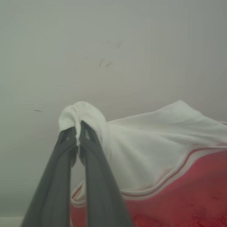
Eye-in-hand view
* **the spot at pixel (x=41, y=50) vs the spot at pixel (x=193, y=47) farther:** spot at pixel (x=193, y=47)
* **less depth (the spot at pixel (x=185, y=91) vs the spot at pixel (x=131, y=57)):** spot at pixel (x=131, y=57)
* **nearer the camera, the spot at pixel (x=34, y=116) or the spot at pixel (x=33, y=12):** spot at pixel (x=33, y=12)
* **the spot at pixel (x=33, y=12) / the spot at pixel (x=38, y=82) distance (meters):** 0.112
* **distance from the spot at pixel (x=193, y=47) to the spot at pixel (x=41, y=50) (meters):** 0.256
